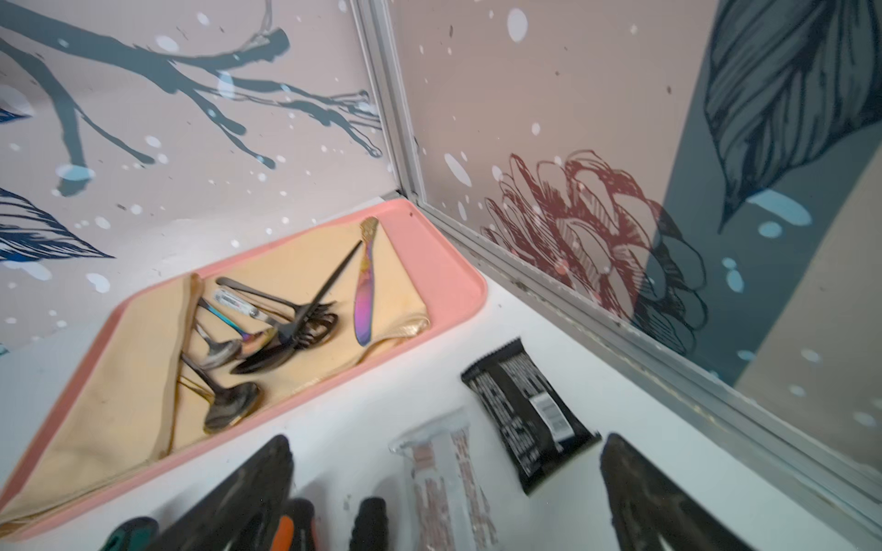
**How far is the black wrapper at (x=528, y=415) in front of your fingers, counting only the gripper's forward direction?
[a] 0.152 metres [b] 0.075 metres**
[b] 0.075 metres

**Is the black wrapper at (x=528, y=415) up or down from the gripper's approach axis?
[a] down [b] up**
[a] down

